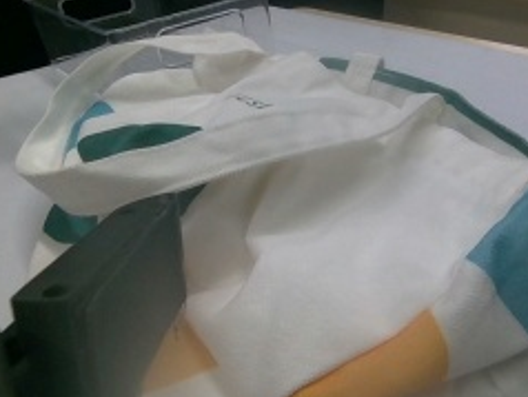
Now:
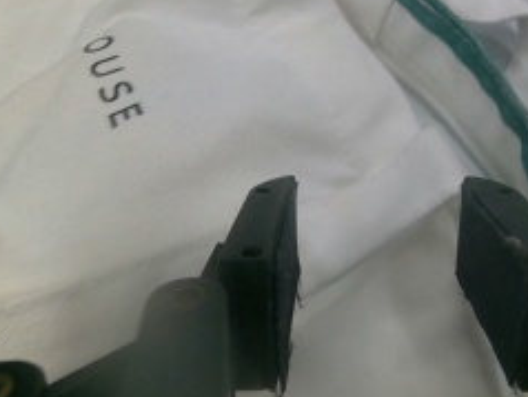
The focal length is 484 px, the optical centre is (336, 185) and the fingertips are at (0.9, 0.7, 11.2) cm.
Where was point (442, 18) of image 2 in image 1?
[401, 77]
